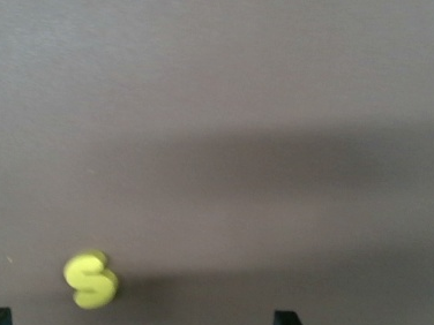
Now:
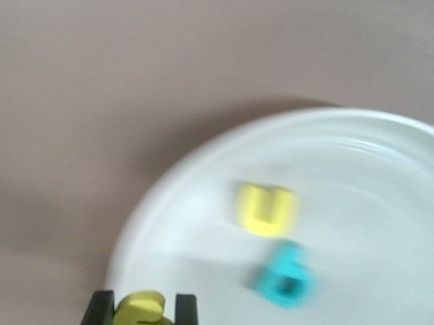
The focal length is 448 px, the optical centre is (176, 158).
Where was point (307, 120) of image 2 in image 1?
out of view
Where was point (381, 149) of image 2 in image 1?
out of view
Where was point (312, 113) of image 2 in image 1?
out of view
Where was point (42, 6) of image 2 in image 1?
out of view
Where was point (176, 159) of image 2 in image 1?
out of view
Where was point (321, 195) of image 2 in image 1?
out of view
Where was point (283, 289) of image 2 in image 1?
out of view
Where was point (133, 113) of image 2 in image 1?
out of view
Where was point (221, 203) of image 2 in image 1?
out of view
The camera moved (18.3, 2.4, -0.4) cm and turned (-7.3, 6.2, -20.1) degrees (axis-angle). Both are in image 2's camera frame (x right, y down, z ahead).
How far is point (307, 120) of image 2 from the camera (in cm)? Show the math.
Match in image 1: out of view, so can't triangulate
Depth ≈ 19.1 cm
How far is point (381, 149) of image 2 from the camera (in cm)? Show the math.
Match in image 1: out of view, so can't triangulate
Depth ≈ 20.4 cm
